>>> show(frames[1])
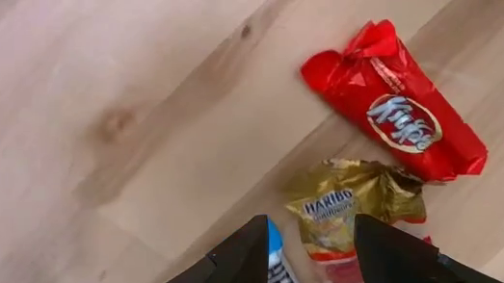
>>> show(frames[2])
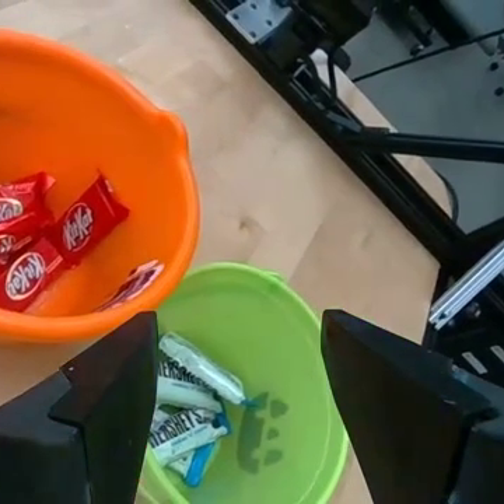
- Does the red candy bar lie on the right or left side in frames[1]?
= right
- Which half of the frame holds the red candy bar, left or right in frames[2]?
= left
